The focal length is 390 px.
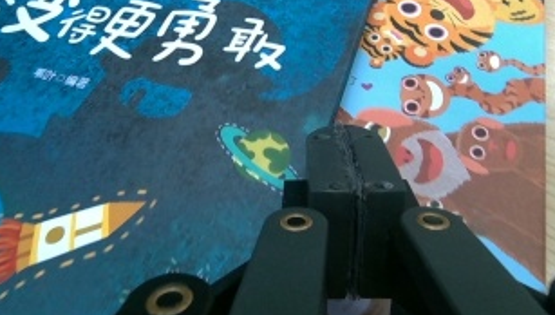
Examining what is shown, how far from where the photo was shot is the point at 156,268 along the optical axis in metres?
0.090

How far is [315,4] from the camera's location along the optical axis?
0.488 feet

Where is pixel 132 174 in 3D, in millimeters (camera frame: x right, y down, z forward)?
(-36, 4, 103)

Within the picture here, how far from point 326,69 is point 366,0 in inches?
1.45

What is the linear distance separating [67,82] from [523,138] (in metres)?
0.144

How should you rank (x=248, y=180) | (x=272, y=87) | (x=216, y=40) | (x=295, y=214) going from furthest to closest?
1. (x=216, y=40)
2. (x=272, y=87)
3. (x=248, y=180)
4. (x=295, y=214)

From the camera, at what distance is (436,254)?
0.059 meters

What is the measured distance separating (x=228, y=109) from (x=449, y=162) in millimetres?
66

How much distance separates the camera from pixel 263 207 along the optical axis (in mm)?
94

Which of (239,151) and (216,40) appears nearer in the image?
(239,151)

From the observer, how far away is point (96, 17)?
6.29 inches

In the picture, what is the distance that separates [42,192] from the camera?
0.343 ft

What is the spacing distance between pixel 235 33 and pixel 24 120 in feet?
0.242

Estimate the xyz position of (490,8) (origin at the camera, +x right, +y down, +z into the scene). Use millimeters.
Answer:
(80, -56, 138)

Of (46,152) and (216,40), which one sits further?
(216,40)

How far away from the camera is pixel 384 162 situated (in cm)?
8.0

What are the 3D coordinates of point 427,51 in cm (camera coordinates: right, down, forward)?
(5.3, -3.7, 13.2)

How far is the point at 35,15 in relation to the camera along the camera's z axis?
0.166 metres

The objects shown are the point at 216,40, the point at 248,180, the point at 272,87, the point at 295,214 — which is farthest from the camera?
the point at 216,40

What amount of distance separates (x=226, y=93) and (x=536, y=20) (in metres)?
0.113

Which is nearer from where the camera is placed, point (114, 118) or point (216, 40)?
point (114, 118)

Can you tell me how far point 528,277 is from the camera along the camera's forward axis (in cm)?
9.4

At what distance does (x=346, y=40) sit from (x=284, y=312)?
4.28 inches
